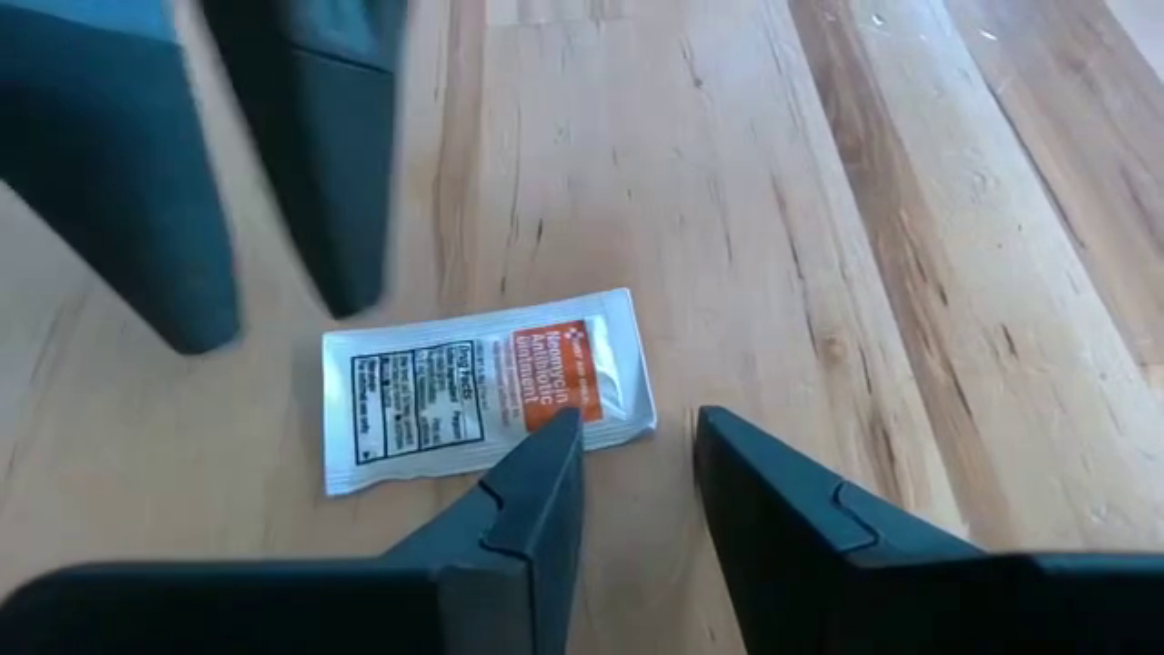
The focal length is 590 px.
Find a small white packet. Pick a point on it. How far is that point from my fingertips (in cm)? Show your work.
Where the fingertips would meet: at (651, 430), depth ~ 10.9 cm
Small white packet: at (442, 388), depth ~ 10.6 cm
Ahead = object depth - fingertip depth = 10.6 - 10.9 = -0.3 cm
Right of the fingertips ~ -3.8 cm
Down from the fingertips ~ -0.8 cm
Straight-line distance = sqrt(ahead**2 + right**2 + down**2) = sqrt((-0.3)**2 + (-3.8)**2 + (-0.8)**2) = 3.9 cm
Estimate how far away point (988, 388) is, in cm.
10.6
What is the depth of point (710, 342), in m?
0.11
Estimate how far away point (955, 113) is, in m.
0.13
